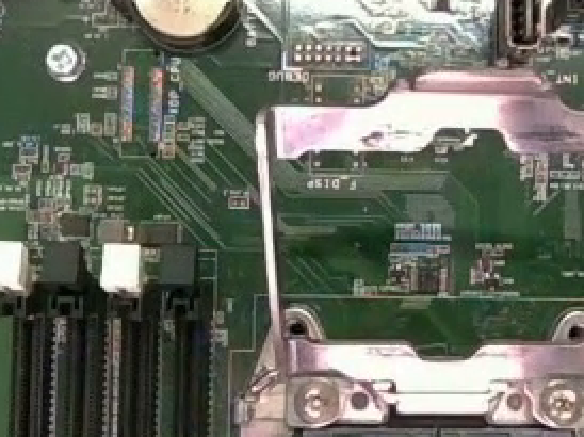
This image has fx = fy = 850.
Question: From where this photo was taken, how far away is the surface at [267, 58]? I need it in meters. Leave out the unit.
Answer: 0.170

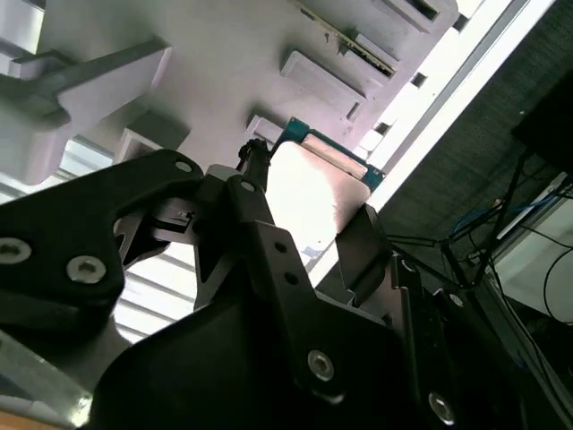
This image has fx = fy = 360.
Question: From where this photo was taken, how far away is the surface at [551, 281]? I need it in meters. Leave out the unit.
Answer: 1.249

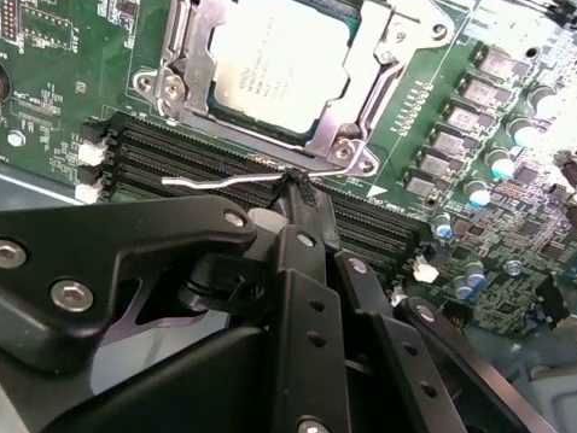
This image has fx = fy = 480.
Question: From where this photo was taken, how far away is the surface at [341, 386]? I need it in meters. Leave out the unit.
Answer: 0.076

